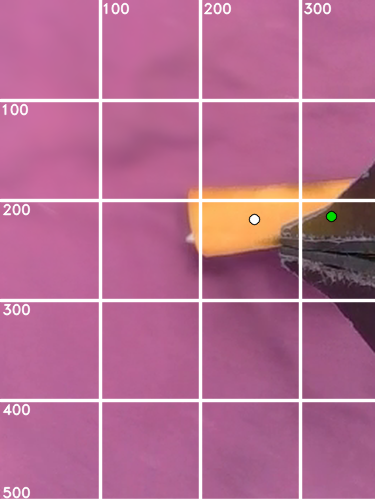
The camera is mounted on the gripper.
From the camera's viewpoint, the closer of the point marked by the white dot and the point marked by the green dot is the point marked by the green dot.
